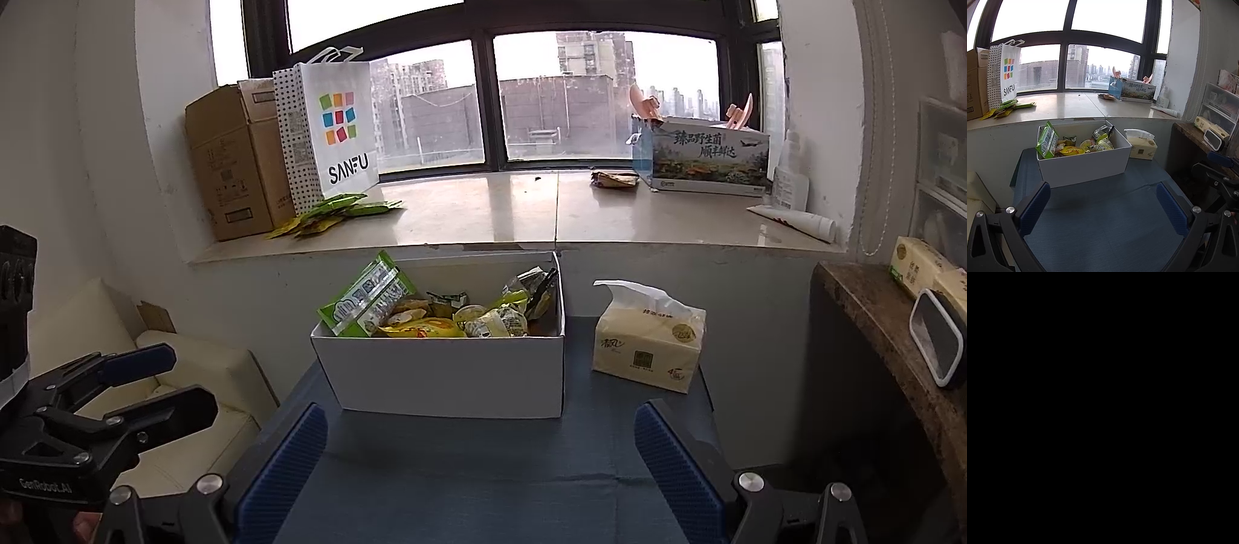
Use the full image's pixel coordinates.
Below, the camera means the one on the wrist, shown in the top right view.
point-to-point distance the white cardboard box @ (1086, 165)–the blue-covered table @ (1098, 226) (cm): 17.7
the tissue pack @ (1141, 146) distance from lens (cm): 51.0
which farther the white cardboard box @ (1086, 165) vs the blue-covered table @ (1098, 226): white cardboard box
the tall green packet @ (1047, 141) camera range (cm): 37.0
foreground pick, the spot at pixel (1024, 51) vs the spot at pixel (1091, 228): spot at pixel (1091, 228)
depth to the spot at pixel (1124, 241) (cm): 23.8
